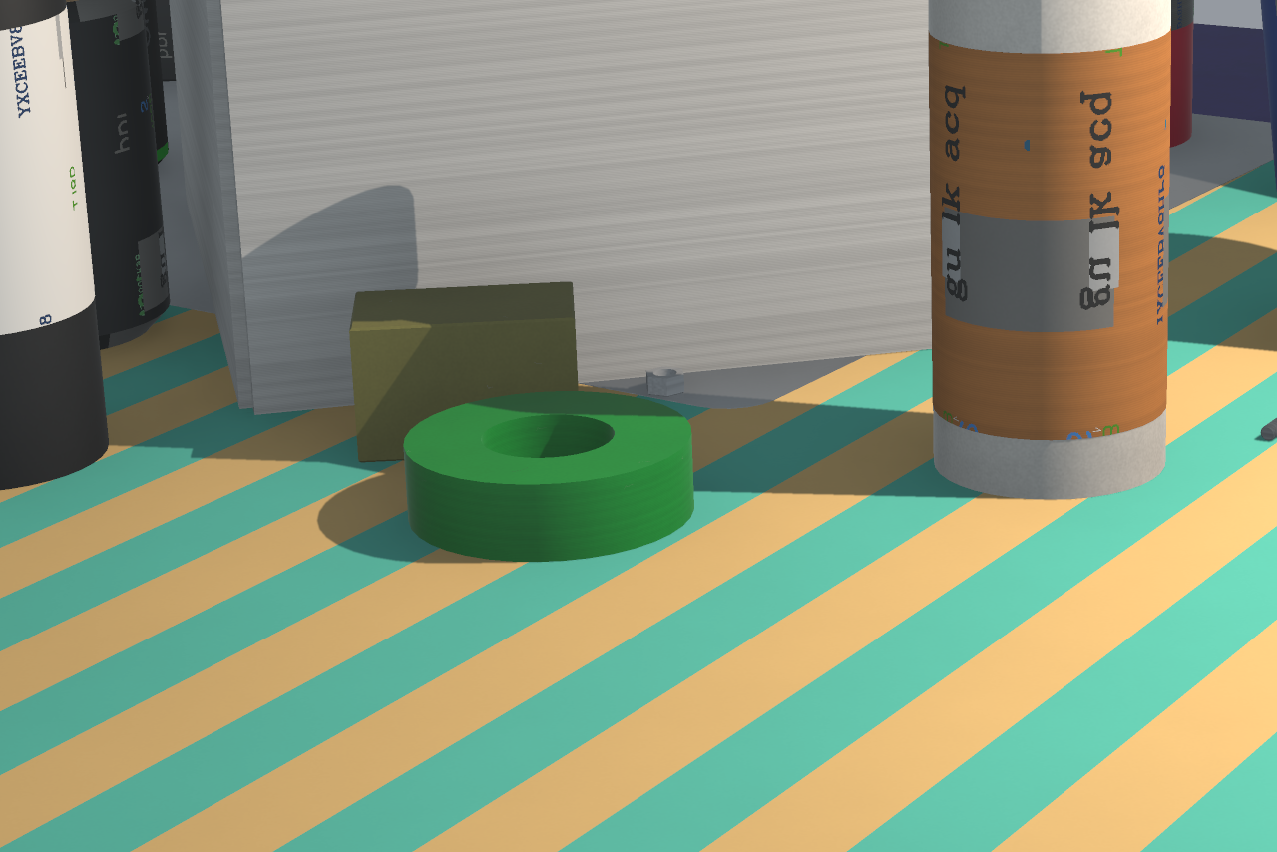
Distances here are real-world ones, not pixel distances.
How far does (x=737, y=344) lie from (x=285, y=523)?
0.514 ft

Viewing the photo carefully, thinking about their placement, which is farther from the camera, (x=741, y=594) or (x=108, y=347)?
(x=108, y=347)

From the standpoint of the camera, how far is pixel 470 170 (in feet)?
2.797

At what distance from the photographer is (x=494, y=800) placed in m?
0.628

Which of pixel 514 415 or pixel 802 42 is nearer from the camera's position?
pixel 514 415

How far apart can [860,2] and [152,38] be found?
33.1 centimetres

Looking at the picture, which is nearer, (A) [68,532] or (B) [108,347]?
(A) [68,532]

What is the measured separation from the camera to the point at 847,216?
2.876ft

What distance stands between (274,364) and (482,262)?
0.200ft

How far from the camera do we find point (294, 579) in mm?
746

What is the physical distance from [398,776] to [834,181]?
28.6 cm

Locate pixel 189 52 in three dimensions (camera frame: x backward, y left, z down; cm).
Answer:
(-95.5, 13.2, -11.0)

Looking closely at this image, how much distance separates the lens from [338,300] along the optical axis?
85.7 centimetres

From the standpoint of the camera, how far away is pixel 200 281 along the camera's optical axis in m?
0.987

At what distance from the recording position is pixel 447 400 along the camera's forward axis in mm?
817

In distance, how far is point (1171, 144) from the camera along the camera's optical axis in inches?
43.22

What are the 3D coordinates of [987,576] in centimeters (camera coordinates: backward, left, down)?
(-73.0, -7.8, 3.4)
